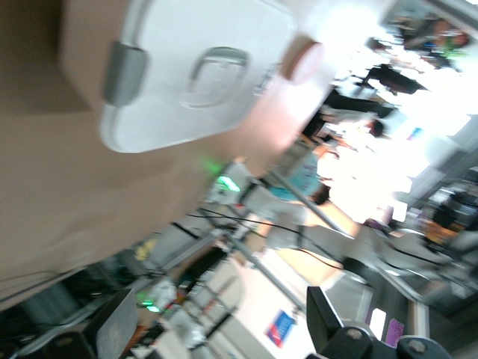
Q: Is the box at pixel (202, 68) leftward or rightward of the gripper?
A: left
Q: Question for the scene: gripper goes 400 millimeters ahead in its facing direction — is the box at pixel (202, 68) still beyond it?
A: no
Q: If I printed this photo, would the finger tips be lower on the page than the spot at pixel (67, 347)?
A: no
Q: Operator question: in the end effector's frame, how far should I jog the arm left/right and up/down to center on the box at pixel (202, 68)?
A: left by 40 millimeters, then up by 190 millimeters
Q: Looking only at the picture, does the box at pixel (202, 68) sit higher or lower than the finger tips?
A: higher
